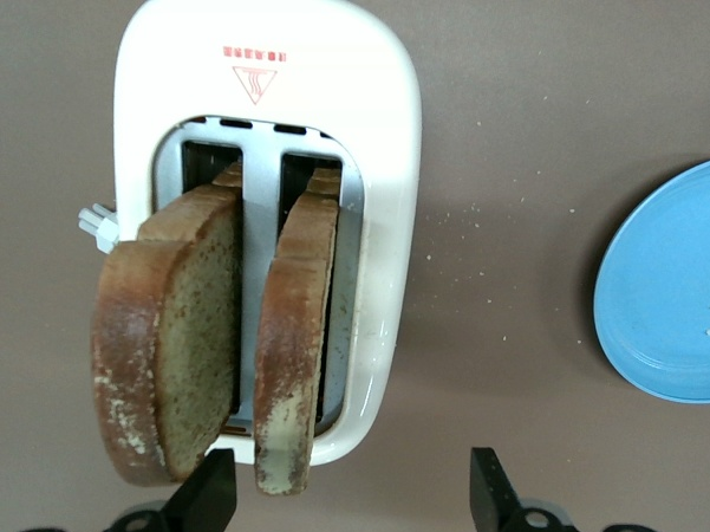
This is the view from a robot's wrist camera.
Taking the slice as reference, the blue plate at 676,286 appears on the right side in the photo.
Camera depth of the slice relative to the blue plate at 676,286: closer.
